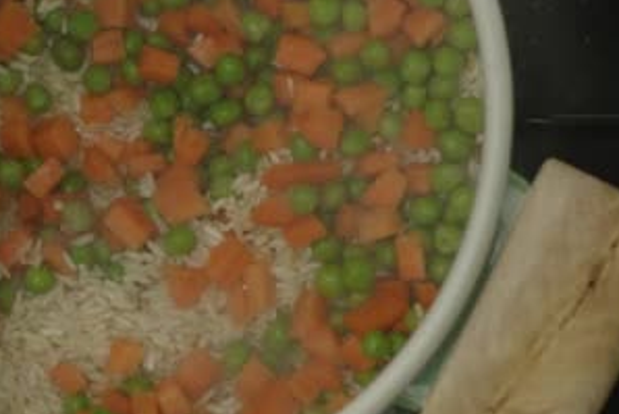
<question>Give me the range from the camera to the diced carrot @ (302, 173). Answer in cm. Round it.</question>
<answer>68 centimetres</answer>
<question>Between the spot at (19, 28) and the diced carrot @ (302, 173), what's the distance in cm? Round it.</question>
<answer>10 centimetres</answer>
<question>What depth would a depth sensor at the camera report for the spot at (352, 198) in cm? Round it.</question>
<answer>68 centimetres</answer>
